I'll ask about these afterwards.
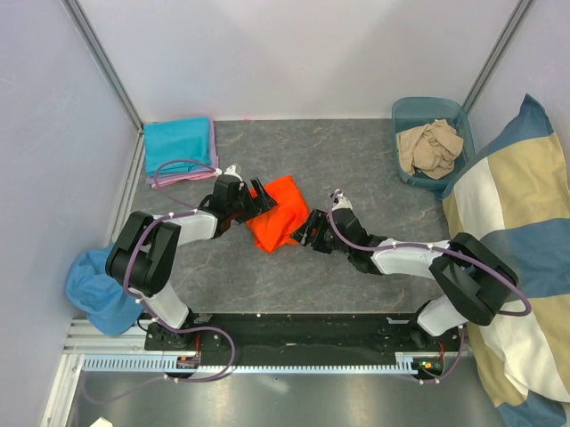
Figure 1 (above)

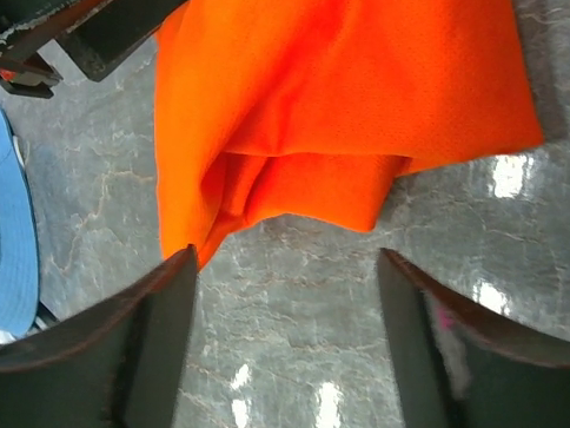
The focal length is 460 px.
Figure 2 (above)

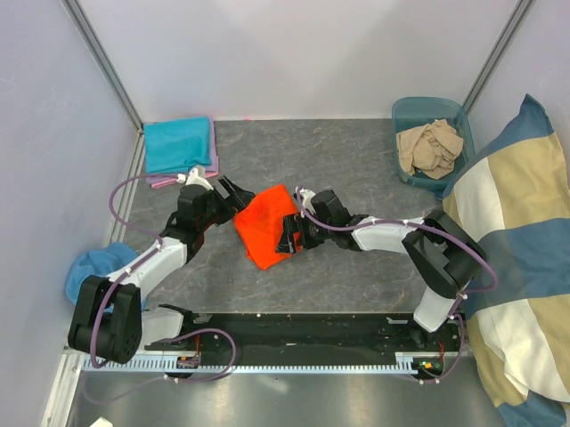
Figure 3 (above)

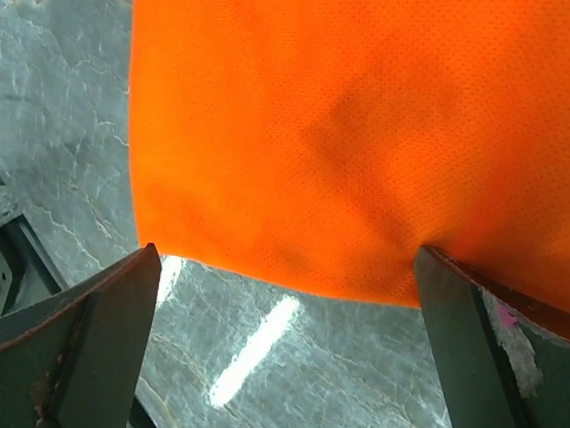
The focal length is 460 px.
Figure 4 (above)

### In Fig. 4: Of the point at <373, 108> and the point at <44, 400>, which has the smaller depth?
the point at <44, 400>

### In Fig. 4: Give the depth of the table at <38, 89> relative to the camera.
approx. 11.5 inches

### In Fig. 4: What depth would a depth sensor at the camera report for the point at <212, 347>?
approx. 9.0 inches

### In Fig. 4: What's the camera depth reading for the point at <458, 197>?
approx. 4.6 inches

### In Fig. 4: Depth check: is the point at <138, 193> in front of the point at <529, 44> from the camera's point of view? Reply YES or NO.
NO

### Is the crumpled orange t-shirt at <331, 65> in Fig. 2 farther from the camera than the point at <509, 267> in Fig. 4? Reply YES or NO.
YES

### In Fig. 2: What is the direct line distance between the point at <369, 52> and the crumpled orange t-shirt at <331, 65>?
approx. 0.6 inches

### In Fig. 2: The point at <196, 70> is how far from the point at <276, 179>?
approx. 2.1 inches

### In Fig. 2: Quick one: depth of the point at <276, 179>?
approx. 7.6 inches

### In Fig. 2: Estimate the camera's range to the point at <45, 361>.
approx. 2.6 inches

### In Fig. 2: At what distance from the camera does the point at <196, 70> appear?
approx. 6.9 inches

